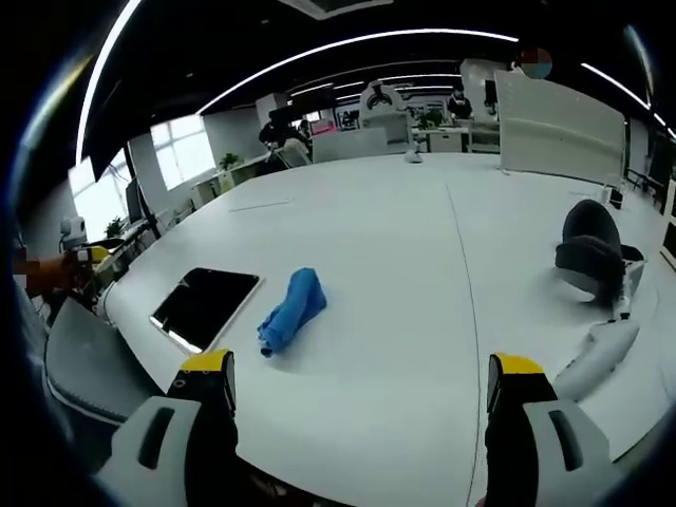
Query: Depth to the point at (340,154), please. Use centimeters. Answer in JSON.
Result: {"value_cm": 121}
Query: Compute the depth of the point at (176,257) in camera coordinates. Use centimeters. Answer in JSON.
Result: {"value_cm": 49}
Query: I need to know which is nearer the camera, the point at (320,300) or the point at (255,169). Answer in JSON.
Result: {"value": "point at (320,300)"}
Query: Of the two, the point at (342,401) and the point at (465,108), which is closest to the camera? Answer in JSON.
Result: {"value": "point at (342,401)"}
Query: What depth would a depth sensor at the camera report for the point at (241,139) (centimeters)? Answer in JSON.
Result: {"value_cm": 490}
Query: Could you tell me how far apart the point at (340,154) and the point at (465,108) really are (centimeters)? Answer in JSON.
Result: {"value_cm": 341}
